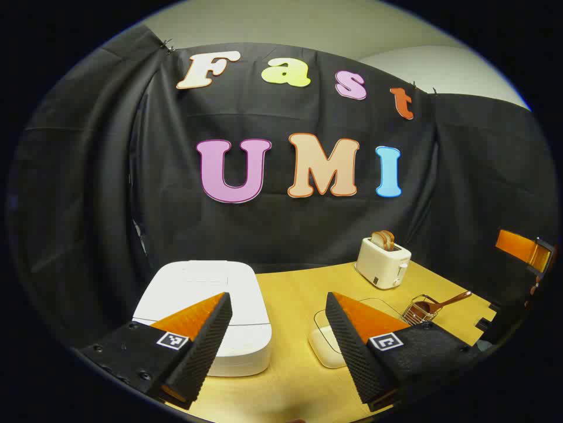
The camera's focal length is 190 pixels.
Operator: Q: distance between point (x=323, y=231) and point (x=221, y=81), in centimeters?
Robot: 89.1 cm
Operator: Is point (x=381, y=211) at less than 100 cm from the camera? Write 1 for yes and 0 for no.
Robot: 1
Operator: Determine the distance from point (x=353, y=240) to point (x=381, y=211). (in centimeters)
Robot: 21.5 cm
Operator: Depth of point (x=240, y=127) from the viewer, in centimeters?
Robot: 65.8 cm
